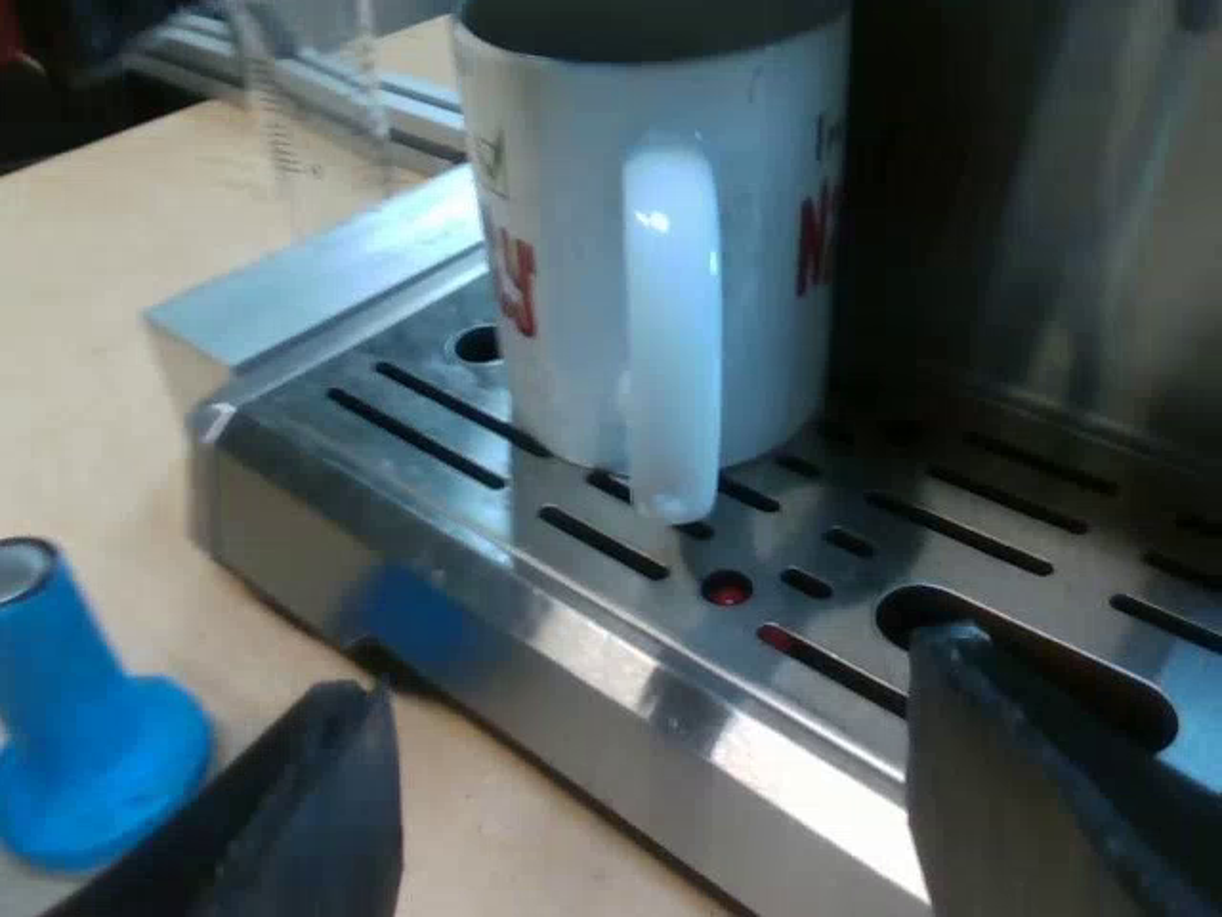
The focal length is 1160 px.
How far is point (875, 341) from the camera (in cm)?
30.2
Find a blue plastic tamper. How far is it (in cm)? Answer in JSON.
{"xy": [77, 726], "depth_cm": 25.2}
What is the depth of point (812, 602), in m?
0.233
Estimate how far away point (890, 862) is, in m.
0.190
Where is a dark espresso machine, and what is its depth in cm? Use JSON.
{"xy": [1070, 211], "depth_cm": 24.9}
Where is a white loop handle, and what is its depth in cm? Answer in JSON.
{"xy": [674, 327], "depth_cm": 19.9}
